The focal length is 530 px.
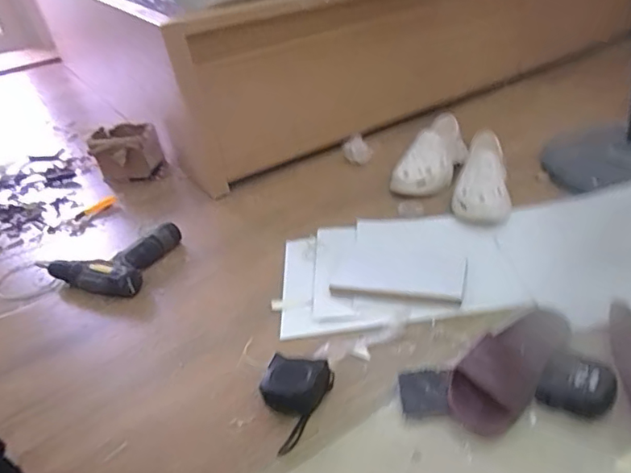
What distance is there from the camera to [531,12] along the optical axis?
1461 millimetres

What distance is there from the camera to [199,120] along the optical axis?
3.870 ft

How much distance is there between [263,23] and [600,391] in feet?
3.136

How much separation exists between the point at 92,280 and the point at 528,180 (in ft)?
2.919

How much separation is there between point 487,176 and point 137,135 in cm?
83.4

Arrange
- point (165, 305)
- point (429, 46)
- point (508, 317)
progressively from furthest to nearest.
point (429, 46) → point (165, 305) → point (508, 317)

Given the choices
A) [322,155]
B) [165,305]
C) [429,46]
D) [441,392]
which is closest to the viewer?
[441,392]

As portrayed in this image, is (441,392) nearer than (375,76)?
Yes

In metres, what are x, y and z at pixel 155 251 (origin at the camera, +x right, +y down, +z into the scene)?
(-0.299, 0.029, 1.055)

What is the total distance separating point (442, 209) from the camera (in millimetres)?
1067

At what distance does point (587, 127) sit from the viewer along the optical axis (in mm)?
1183

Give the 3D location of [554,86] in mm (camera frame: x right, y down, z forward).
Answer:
(644, -404, 1359)

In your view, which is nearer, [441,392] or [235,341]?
[441,392]

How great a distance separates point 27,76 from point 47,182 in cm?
128.2

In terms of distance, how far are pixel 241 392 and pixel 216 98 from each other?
673 millimetres

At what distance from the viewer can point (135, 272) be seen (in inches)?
38.87

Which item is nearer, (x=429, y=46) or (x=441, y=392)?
(x=441, y=392)

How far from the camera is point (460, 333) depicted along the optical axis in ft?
2.520

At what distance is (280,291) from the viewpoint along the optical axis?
92.3 centimetres

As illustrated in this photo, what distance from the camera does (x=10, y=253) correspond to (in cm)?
118.4

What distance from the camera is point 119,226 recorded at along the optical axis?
1.220 metres

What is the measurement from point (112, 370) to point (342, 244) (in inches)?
17.00

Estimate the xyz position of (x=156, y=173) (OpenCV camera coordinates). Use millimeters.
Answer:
(-382, -152, 1361)
